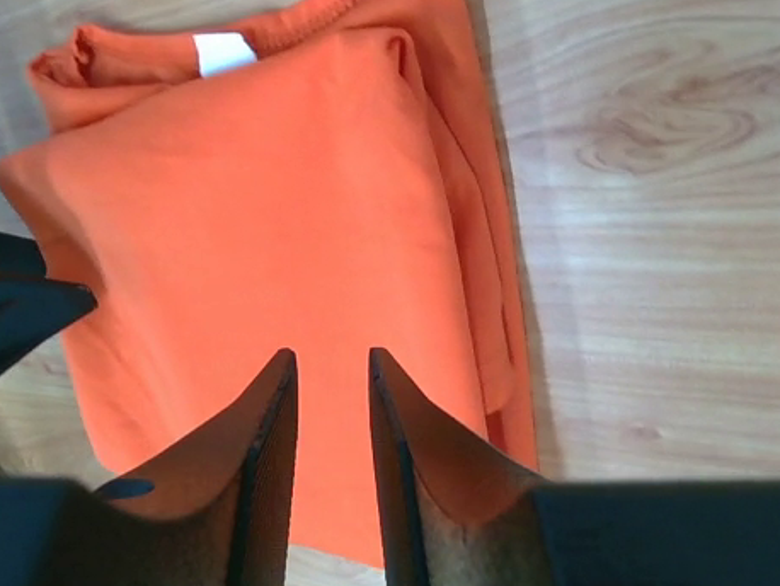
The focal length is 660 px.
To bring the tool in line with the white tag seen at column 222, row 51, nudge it left.
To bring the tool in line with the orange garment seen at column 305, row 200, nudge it left.
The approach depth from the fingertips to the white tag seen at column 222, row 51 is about 13.4 centimeters.
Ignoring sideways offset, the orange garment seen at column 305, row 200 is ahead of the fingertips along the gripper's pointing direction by 8.6 centimeters.
